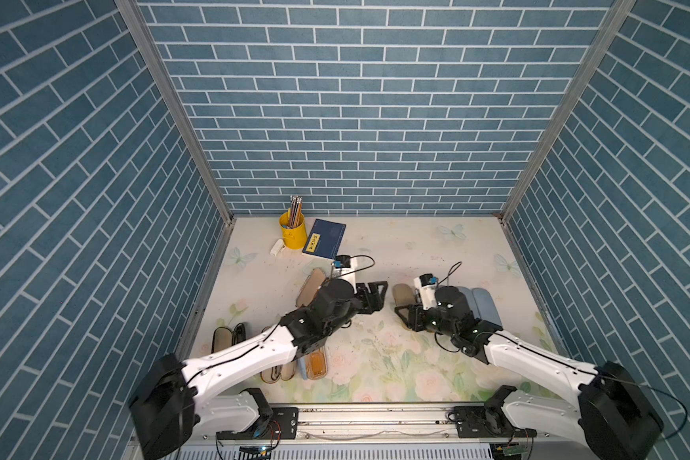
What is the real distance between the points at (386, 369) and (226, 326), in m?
0.515
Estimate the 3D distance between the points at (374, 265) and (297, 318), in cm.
18.7
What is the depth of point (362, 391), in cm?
80.8
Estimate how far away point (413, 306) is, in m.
0.753
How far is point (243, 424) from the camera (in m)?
0.607
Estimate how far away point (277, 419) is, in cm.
75.2
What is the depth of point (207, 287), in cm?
105.9
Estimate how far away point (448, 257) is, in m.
1.112
